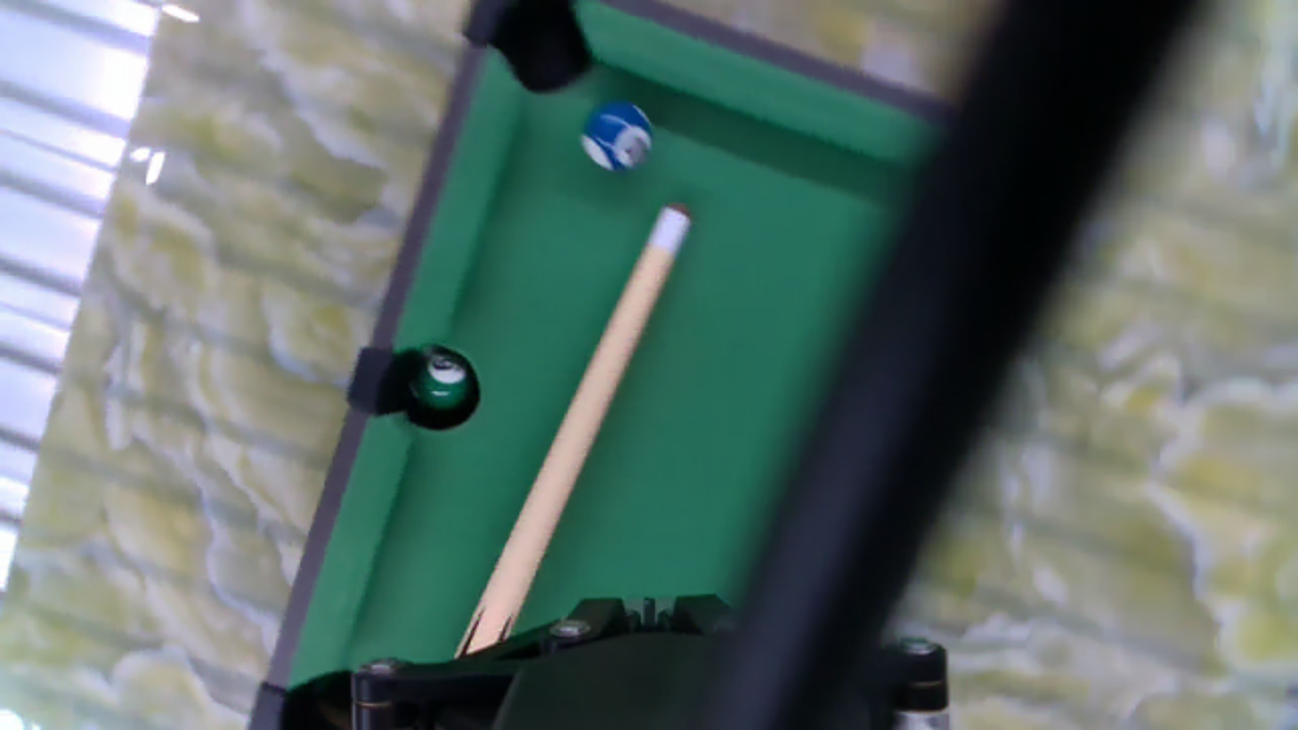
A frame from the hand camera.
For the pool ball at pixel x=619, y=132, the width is 26 millimeters.
